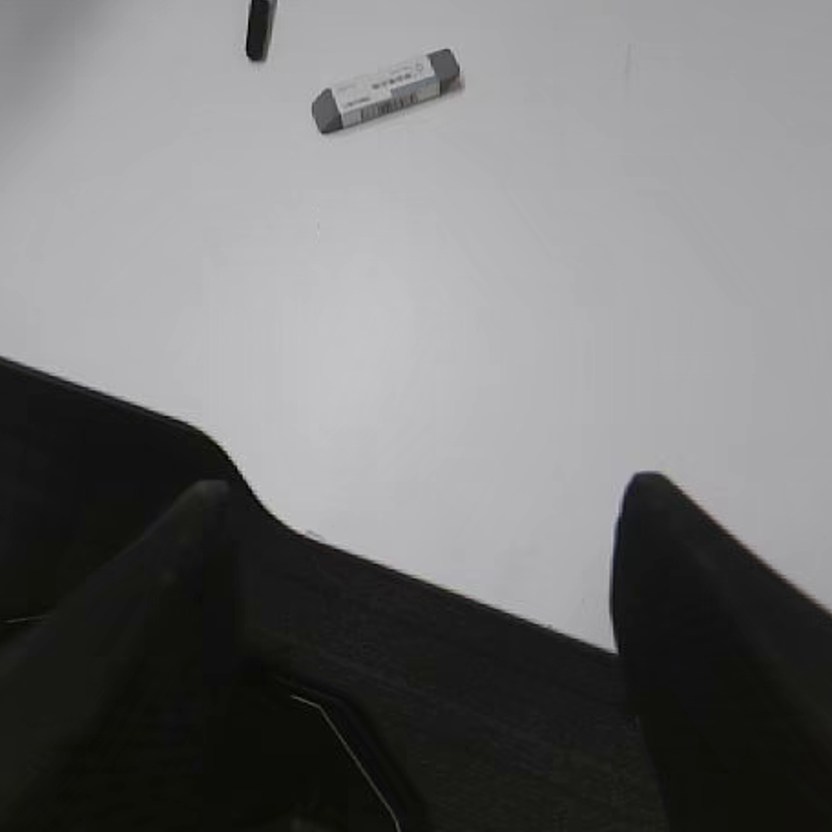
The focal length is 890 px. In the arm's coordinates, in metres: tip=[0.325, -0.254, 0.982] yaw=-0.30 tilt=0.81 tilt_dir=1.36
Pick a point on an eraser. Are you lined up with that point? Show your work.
Eraser: at (385, 92)
Spot straight below the gripper: (495, 691)
Offset right in the image ≈ -0.031 m
Offset up in the image ≈ 0.222 m
Image right, in the arm's axes = (cos(yaw), sin(yaw)) = (cos(-0.30), sin(-0.30)) = (0.955, -0.296)
Image up, in the arm's axes = (-sin(yaw), cos(yaw)) = (0.296, 0.955)
Move = offset right · image right + offset up · image up = -0.031 · (0.955, -0.296) + 0.222 · (0.296, 0.955) = (0.036, 0.221) m
New position = tip + move = (0.325, -0.254) + (0.036, 0.221) = (0.361, -0.033) m
Distance to move = √(0.036² + 0.221²) = 0.224 m
Lined up (within 0.02 m)? 0.224 ≥ 0.02, so no
